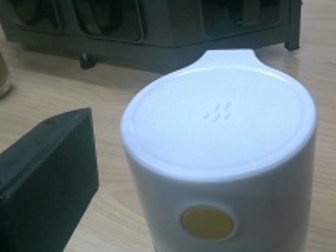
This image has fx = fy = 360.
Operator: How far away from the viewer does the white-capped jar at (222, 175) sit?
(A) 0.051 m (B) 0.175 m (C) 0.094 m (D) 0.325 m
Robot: (C) 0.094 m
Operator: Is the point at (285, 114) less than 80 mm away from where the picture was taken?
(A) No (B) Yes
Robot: (A) No
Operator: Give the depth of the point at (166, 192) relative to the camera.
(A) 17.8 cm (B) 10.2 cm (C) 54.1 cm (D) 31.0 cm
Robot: (B) 10.2 cm
